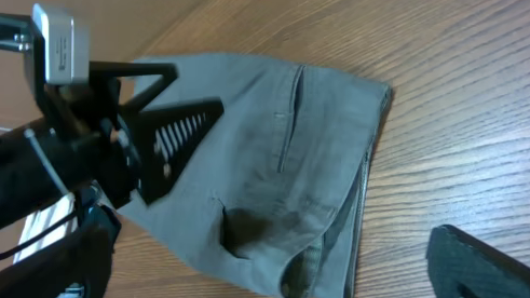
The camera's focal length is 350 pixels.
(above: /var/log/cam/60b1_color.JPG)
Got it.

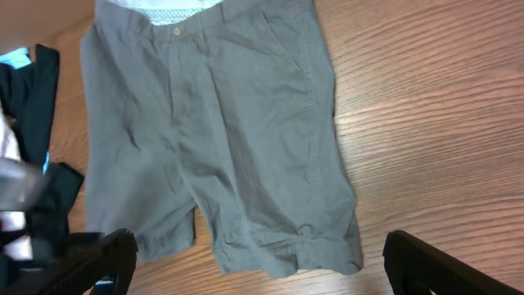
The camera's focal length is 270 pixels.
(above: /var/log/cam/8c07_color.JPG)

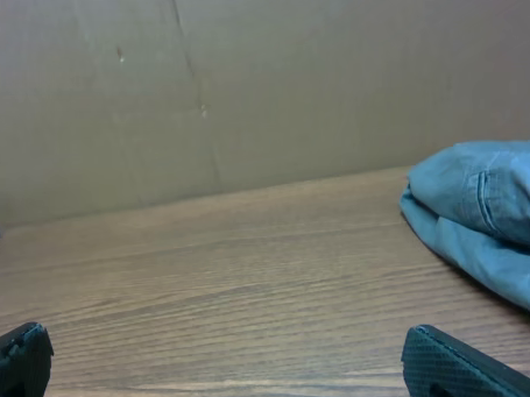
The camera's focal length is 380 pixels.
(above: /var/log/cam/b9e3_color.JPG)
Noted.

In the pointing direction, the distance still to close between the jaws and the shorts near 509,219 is 0.209 m.
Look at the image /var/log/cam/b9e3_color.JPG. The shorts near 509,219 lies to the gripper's right.
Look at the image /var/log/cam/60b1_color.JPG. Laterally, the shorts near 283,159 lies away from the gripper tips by 0.015 m right.
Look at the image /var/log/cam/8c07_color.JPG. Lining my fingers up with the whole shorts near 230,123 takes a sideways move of 0.055 m left.
